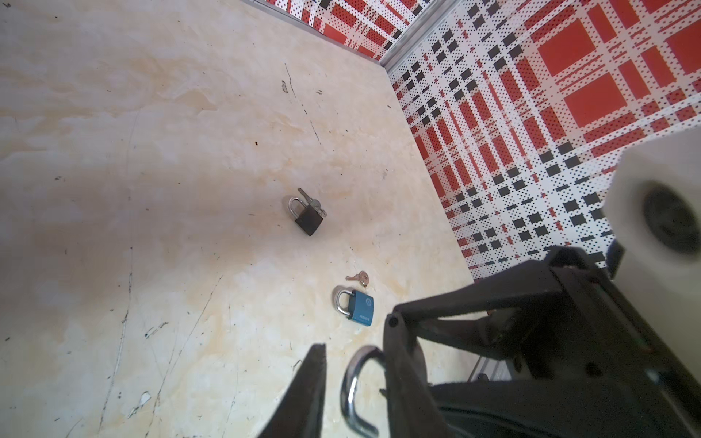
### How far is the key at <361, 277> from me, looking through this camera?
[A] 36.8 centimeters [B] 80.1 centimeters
A

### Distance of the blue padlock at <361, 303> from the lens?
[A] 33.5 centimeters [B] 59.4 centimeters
A

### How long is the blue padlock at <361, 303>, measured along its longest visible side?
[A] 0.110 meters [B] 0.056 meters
B

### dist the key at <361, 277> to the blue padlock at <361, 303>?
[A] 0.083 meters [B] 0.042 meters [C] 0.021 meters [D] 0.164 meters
B

